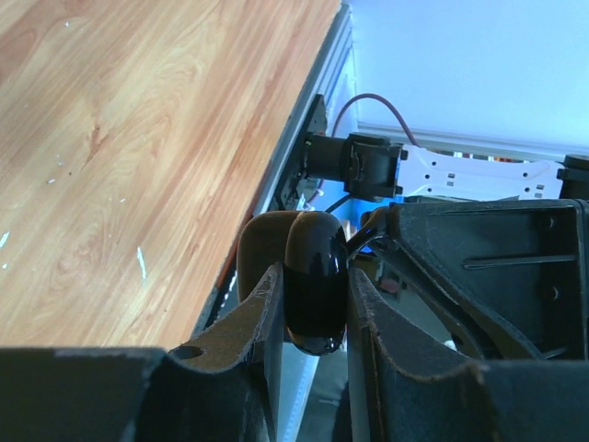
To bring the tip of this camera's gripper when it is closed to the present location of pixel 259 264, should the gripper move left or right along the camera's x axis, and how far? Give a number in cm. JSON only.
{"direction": "left", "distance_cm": 2.2}

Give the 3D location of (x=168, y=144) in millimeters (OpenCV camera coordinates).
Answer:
(-95, -58, 309)

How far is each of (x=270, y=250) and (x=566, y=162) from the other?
17.62 inches

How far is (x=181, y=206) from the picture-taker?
1.109ft

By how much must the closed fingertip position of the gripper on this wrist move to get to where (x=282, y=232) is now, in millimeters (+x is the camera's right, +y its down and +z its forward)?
(-13, -14, 6)

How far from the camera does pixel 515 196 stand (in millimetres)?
482

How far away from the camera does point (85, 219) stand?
0.248 metres

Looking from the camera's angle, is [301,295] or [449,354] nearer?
[449,354]

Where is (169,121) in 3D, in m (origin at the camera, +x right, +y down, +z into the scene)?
(-0.093, -0.075, 0.306)

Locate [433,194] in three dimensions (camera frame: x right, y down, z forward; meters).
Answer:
(0.180, -0.034, 0.506)

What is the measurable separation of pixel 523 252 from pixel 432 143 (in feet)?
2.488

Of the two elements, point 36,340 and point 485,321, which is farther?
point 36,340

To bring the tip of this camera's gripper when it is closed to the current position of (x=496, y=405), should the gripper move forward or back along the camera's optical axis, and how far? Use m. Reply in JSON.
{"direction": "back", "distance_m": 0.116}

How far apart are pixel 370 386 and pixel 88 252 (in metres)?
0.228

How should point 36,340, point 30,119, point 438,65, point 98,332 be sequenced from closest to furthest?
point 30,119 < point 36,340 < point 98,332 < point 438,65

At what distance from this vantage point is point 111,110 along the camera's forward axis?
254 mm

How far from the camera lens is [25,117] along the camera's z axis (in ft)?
0.669

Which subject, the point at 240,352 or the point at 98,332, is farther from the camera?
the point at 98,332

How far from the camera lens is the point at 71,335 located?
0.832 feet

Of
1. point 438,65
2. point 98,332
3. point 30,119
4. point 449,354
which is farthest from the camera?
point 438,65

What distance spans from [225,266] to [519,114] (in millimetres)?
674

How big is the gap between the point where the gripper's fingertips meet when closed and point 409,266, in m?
0.038

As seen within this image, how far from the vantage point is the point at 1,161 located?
0.197 metres

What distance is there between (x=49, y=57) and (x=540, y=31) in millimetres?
708

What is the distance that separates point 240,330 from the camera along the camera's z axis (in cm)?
8.7

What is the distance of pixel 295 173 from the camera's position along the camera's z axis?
56.4 cm
